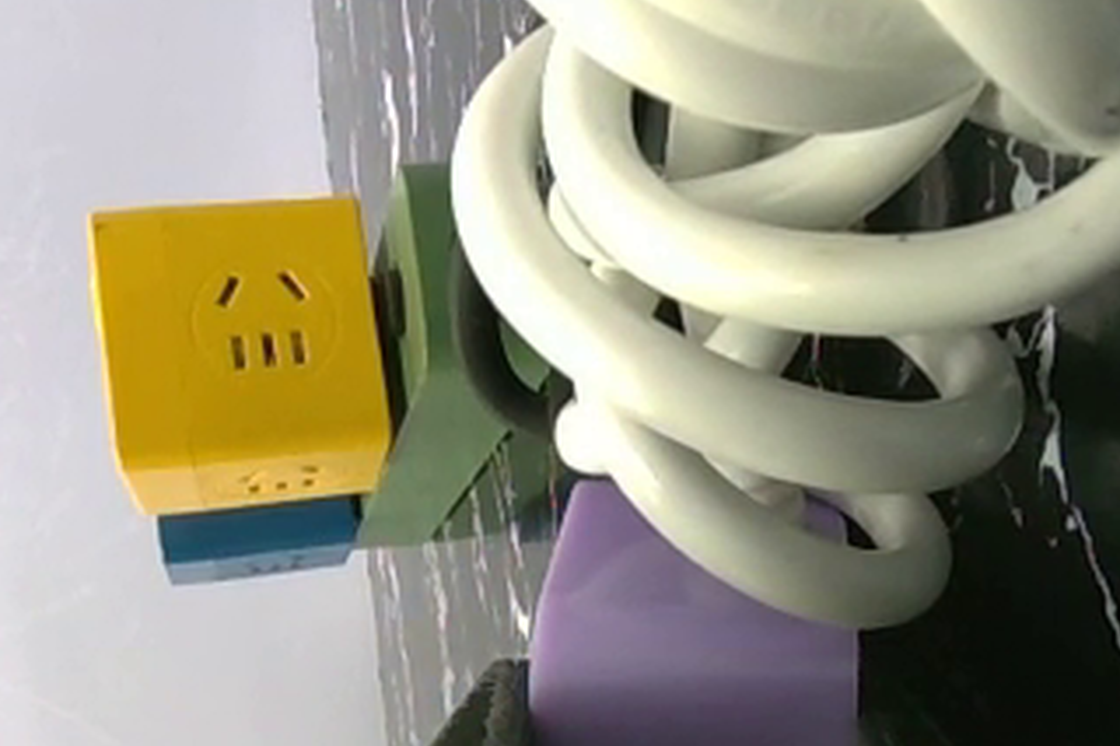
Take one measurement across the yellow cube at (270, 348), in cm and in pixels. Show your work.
True span ≈ 5.7 cm
Endpoints: (106, 367), (377, 336)
Span in the image = √((377 − 106)² + (367 − 336)²) = 273 px
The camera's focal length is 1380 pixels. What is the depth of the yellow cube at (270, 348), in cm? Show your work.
Depth = focal length × true span ÷ span in the image = 1380 × 5.7 ÷ 273 = 28.8 cm
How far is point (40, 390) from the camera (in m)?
0.722
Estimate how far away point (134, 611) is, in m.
0.746
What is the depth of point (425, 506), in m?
0.426
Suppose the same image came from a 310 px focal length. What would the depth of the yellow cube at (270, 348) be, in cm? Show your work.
Depth = focal length × true span ÷ span in the image = 310 × 5.7 ÷ 273 = 6.5 cm
